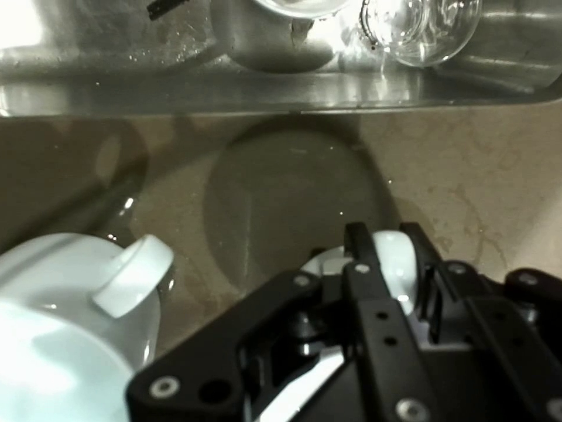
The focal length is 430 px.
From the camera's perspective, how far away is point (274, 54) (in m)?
0.36

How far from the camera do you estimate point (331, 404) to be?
0.08m

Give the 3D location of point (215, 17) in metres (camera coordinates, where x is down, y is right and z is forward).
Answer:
(-0.157, -0.052, 0.352)

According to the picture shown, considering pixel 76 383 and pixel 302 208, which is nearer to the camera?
pixel 76 383

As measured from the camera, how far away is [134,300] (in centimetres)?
15.7

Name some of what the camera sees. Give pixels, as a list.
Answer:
- sink (260, 97)

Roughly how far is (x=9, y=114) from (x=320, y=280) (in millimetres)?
159

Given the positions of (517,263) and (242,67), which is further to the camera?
(242,67)

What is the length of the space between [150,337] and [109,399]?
42 mm

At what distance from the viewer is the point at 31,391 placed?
15.3 centimetres

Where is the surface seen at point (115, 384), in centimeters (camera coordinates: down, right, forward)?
(6.2, -5.9, 15.7)

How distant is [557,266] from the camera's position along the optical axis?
0.23m

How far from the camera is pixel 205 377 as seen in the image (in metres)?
0.09

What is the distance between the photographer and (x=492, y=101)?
20.3cm

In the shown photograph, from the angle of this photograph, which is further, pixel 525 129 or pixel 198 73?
pixel 198 73

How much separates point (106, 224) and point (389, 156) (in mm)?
140

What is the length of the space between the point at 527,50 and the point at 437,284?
20.2 centimetres

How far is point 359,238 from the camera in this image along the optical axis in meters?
0.15
